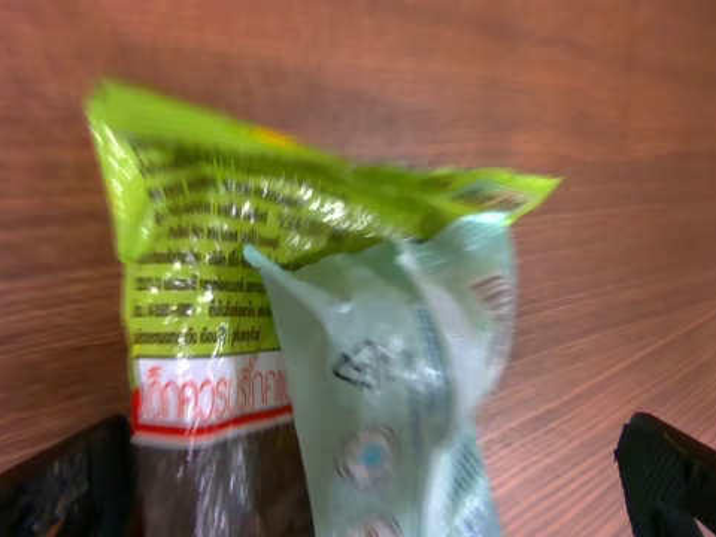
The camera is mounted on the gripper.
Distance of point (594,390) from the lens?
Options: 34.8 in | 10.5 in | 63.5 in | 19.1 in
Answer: 10.5 in
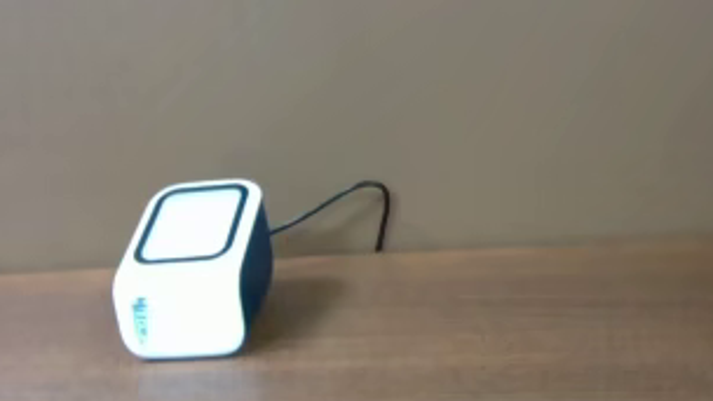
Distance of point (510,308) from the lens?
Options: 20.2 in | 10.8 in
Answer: 20.2 in
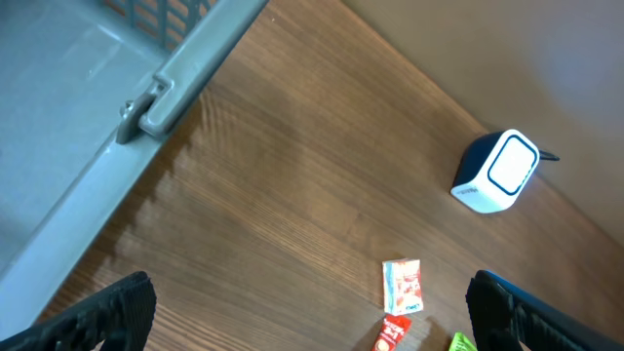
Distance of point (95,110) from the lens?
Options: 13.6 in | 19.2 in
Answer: 13.6 in
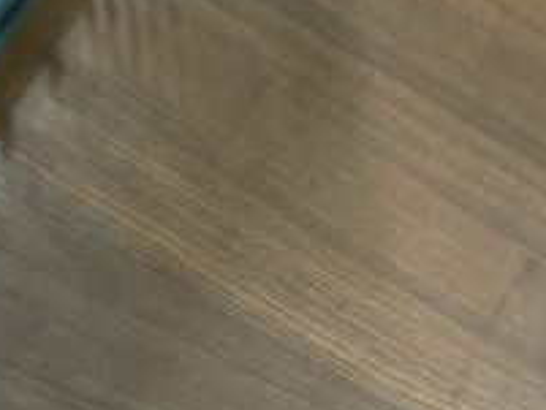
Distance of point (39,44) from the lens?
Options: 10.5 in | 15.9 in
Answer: 15.9 in
